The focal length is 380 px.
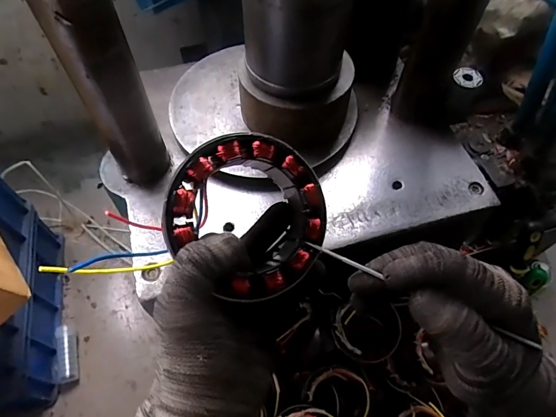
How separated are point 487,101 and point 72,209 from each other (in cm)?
93.0

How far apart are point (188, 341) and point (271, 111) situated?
12.09 inches

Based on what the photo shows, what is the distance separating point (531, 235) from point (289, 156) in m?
0.531

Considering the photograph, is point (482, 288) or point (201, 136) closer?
point (482, 288)

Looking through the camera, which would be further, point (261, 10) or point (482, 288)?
point (261, 10)

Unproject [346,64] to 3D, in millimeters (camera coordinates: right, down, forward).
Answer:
(87, -183, 486)

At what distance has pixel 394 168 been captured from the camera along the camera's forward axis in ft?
1.690

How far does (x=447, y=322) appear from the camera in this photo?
0.227m

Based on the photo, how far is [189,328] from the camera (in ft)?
0.727

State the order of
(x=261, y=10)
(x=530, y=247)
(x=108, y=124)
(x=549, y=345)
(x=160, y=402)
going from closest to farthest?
(x=160, y=402)
(x=261, y=10)
(x=108, y=124)
(x=530, y=247)
(x=549, y=345)

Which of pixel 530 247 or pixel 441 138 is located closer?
pixel 441 138

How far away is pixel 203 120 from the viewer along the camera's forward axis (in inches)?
20.81

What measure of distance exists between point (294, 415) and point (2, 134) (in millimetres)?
1039

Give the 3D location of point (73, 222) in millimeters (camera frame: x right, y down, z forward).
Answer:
(-501, 35, 936)

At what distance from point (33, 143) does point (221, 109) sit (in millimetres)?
783

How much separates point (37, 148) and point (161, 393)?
3.469ft

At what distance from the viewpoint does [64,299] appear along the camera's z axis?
34.16 inches

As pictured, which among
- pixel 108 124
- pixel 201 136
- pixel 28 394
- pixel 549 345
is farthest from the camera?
pixel 549 345

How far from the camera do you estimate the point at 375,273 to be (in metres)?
0.264

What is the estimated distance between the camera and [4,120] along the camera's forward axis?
1012 millimetres

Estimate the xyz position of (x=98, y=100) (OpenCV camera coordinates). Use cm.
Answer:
(-18.1, -10.9, 38.6)

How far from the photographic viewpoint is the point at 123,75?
1.266 ft

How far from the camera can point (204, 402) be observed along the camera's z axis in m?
0.222
